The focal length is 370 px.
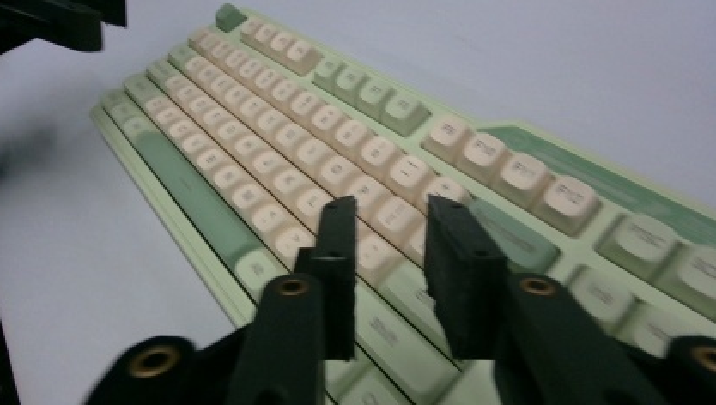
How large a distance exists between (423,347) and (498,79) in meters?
0.182

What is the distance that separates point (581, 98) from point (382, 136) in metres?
0.124

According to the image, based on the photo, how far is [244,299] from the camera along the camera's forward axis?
15.5 cm

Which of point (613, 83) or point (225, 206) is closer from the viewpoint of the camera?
point (225, 206)

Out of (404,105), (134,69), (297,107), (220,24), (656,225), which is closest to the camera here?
(656,225)

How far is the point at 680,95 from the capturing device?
0.666ft

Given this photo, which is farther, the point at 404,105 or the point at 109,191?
the point at 109,191

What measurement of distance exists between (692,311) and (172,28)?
0.433 m

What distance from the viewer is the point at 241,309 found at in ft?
0.501

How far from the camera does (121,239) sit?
8.53 inches

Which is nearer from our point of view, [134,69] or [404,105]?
[404,105]

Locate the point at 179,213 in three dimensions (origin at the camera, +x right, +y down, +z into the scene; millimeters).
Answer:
(-91, 6, 189)

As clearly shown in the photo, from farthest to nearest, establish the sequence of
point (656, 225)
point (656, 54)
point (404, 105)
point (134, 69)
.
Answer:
point (134, 69) > point (656, 54) > point (404, 105) > point (656, 225)

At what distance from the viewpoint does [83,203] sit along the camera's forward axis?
0.790 feet

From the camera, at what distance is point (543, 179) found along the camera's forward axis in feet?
0.473

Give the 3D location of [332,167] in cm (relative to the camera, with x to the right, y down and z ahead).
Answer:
(-1.2, -1.7, 17.7)

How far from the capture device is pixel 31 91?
34.0 centimetres

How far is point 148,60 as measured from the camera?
1.097 feet

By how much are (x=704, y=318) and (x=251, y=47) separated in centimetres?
27.2

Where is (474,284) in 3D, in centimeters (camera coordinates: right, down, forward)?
(2.3, 1.6, 7.2)

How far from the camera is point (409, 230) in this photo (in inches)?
5.96

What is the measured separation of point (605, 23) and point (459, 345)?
0.273 meters
